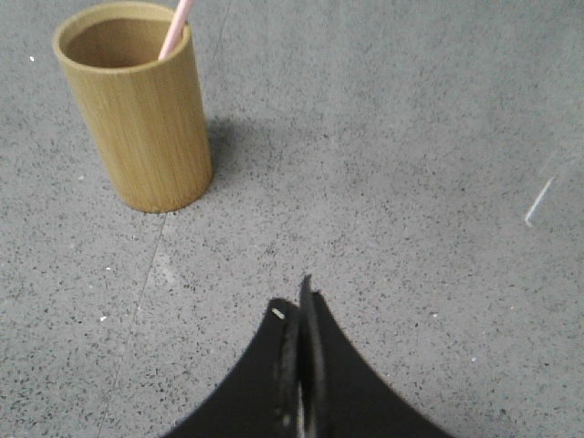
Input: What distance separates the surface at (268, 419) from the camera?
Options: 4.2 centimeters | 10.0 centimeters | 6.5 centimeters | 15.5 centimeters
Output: 6.5 centimeters
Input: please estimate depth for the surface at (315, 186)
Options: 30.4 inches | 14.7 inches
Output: 14.7 inches
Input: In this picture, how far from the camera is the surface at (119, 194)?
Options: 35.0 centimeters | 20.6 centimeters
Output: 35.0 centimeters
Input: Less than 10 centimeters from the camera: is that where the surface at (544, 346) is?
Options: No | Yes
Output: No
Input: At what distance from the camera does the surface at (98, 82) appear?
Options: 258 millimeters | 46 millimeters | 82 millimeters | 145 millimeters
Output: 258 millimeters
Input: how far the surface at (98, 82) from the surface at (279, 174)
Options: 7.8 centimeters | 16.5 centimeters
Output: 16.5 centimeters
